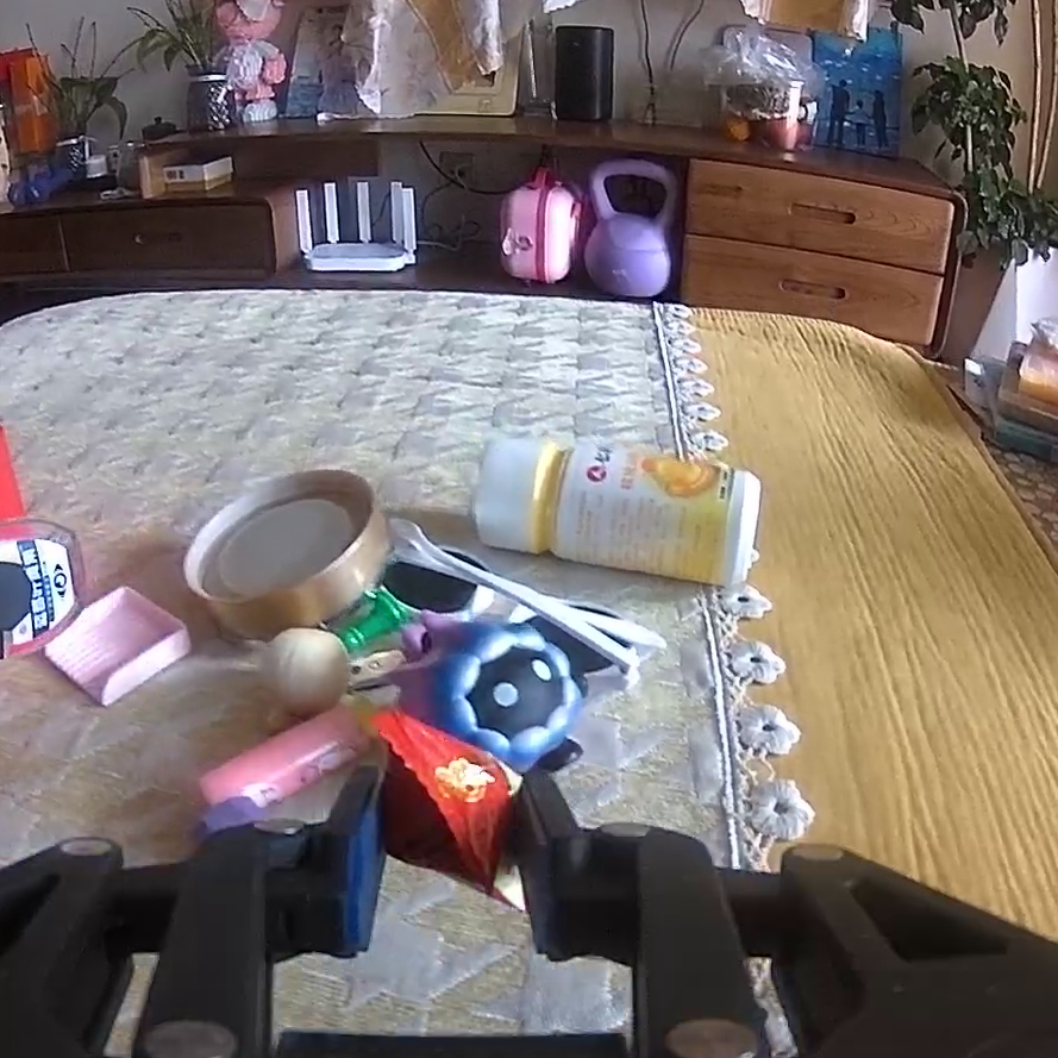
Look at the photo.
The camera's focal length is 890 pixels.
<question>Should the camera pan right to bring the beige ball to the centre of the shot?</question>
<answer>no</answer>
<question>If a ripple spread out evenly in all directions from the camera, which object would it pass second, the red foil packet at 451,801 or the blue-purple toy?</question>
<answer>the blue-purple toy</answer>
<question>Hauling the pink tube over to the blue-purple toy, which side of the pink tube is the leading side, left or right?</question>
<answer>right</answer>
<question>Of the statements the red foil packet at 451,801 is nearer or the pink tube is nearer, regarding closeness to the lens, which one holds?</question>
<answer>the red foil packet is nearer</answer>
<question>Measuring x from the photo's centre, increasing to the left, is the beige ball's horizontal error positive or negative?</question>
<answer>positive</answer>
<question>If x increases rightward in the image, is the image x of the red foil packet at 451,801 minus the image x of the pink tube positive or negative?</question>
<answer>positive</answer>
